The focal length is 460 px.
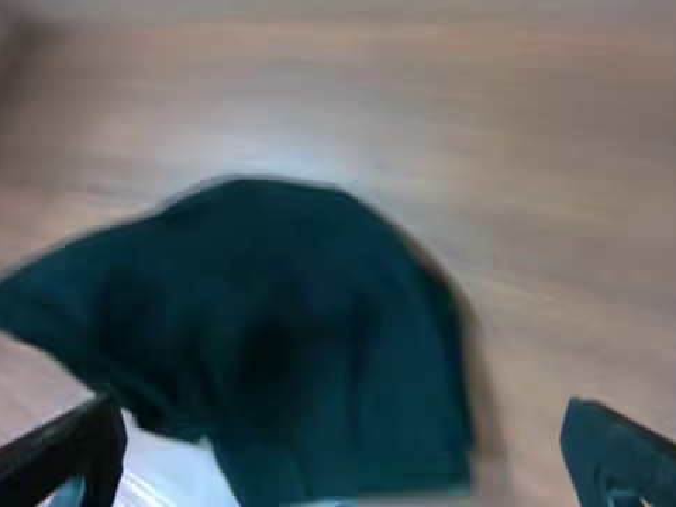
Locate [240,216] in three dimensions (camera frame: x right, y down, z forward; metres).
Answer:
(-0.092, -0.035, 0.436)

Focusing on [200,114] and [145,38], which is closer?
[200,114]

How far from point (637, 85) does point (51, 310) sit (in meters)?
0.493

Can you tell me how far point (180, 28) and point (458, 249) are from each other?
0.489m

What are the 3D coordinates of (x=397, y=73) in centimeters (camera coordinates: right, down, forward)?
(6.1, -18.0, 45.5)

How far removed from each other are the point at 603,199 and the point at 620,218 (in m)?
0.020

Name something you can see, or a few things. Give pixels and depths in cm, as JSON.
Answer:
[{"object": "shorts", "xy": [259, 331], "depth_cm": 38.3}]

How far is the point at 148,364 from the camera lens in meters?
0.364

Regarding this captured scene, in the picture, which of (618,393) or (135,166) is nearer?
(618,393)

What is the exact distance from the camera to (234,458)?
1.261ft

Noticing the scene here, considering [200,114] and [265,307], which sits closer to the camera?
[265,307]

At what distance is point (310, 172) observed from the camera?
0.466m

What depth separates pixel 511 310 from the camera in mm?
353

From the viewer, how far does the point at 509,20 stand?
0.411 m

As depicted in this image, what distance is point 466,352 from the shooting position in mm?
359

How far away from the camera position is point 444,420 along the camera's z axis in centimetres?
33.0

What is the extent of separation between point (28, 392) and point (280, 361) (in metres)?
0.365

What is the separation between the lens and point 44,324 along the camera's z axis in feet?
1.140
